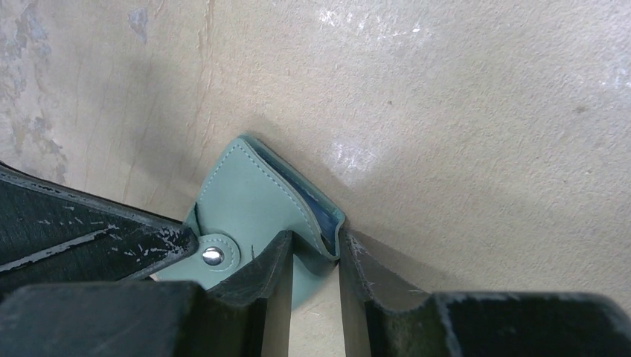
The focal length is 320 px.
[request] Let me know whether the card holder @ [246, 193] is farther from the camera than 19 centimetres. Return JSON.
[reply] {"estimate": false}
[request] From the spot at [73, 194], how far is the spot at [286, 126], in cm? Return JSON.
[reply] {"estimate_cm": 8.9}
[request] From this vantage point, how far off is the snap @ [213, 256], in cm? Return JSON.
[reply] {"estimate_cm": 16.0}
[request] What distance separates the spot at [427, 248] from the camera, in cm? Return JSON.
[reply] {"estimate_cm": 13.8}
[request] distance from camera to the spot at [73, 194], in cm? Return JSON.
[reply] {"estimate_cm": 12.0}
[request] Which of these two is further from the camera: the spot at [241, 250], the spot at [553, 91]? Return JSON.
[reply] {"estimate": "spot at [241, 250]"}
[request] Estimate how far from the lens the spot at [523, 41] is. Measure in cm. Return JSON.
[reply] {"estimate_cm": 10.2}
